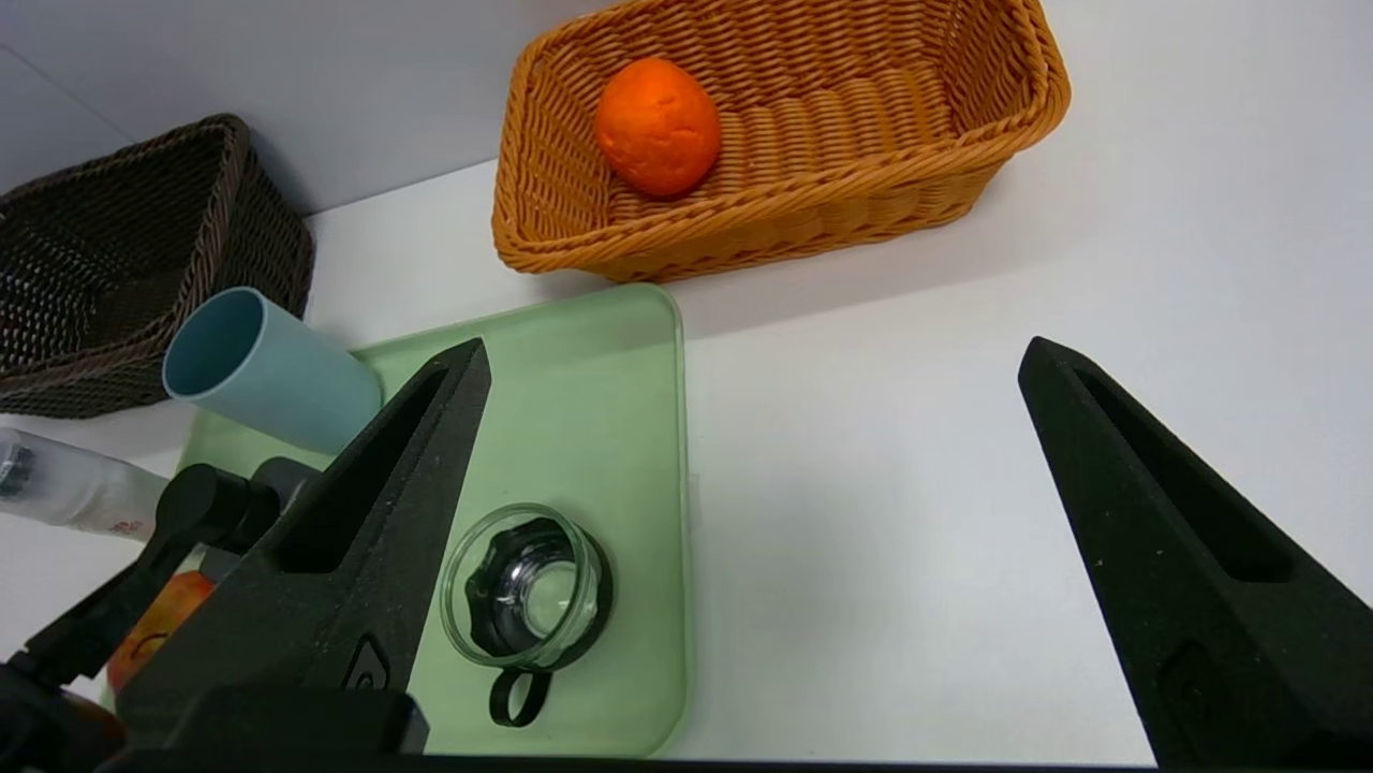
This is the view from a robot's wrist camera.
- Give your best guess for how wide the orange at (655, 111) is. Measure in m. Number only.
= 0.077
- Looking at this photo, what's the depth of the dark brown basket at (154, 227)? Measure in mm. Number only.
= 579
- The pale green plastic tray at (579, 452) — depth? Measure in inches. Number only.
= 16.0
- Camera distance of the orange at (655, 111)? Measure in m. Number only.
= 0.394
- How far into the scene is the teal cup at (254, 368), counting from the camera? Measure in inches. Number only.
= 14.8
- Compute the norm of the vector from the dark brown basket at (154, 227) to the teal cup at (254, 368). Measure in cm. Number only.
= 31.9
